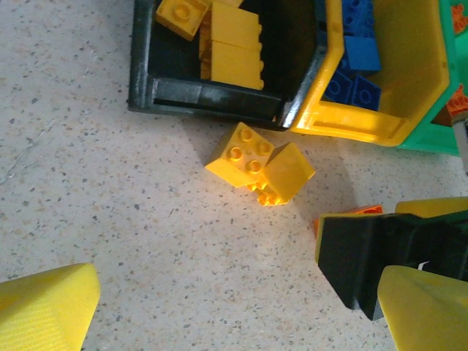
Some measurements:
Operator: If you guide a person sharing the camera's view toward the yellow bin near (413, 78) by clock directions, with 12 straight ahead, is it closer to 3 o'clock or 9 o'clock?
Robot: 3 o'clock
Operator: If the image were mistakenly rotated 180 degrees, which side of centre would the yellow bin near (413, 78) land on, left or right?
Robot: left
